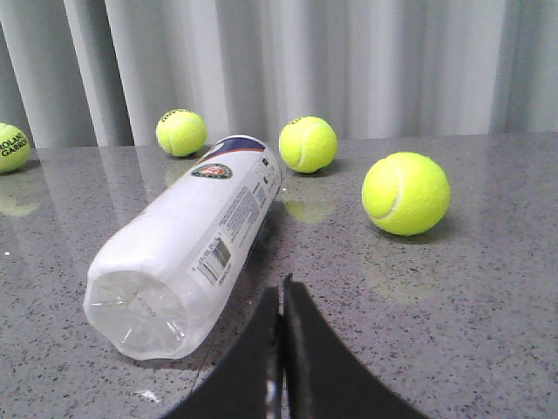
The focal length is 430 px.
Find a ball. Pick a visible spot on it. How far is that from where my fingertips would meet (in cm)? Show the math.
Where the fingertips would meet: at (284, 316), depth ≈ 11.7 cm
Ball: at (405, 194), depth ≈ 31.7 cm
Ahead = object depth - fingertip depth = 31.7 - 11.7 = 20.0 cm
Right of the fingertips ≈ 9.1 cm
Down from the fingertips ≈ -3.6 cm
Straight-line distance = sqrt(ahead^2 + right^2 + down^2) = sqrt(20.0^2 + 9.1^2 + (-3.6)^2) = 22.3 cm
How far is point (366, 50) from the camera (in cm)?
61.7
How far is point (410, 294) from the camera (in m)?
0.272
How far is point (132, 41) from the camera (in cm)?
64.5
